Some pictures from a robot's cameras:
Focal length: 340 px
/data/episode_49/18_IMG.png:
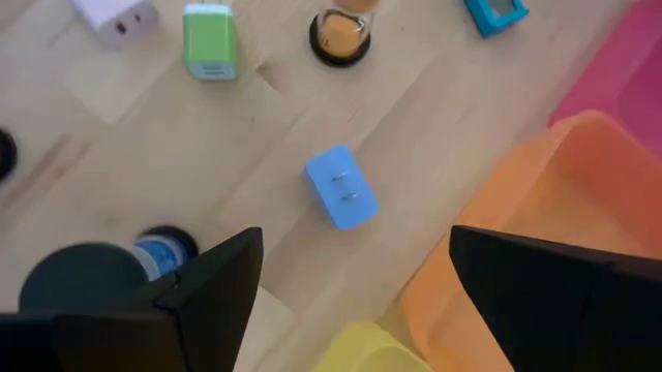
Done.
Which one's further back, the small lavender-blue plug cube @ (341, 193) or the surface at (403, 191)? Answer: Probably the surface at (403, 191).
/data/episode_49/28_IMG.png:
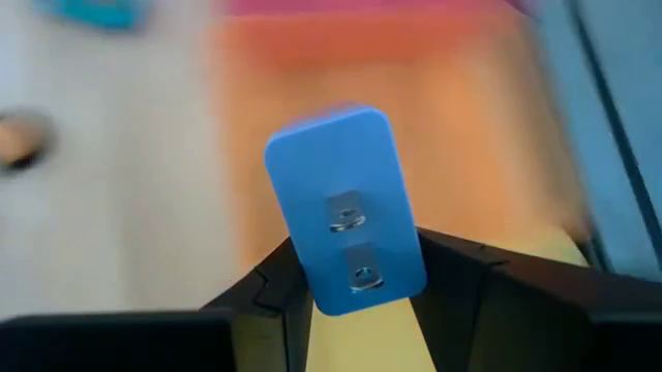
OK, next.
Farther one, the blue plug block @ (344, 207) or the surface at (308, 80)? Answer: The surface at (308, 80) is deeper.
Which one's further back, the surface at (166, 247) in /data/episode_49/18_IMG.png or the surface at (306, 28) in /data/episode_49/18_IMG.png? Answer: It would be the surface at (306, 28) in /data/episode_49/18_IMG.png.
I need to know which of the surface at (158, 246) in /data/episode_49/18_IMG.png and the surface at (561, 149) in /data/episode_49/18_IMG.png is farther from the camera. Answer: The surface at (561, 149) in /data/episode_49/18_IMG.png is farther.
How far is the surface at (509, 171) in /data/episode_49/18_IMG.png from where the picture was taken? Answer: The depth is 242 mm.
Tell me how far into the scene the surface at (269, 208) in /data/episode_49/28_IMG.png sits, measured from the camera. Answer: 273 mm from the camera.
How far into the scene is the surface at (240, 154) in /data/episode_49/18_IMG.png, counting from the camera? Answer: The surface at (240, 154) in /data/episode_49/18_IMG.png sits about 243 mm away.
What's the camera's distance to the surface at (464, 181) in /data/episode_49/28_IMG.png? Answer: 308 mm or so.
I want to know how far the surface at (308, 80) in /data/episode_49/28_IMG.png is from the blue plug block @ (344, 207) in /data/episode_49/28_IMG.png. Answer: Close to 244 mm.
